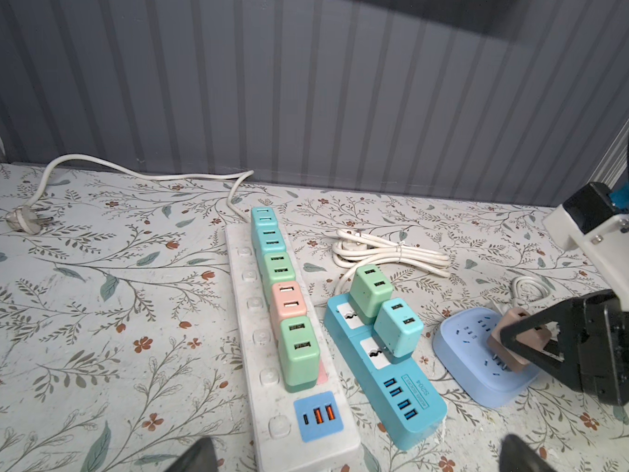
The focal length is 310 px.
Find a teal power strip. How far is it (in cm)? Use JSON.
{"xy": [408, 404], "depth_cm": 27.9}
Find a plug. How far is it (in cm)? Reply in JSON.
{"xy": [398, 324], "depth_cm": 28.3}
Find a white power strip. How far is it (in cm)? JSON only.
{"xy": [293, 460], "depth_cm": 22.8}
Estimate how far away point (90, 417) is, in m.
0.251
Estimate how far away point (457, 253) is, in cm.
52.9
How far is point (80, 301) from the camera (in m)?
0.325
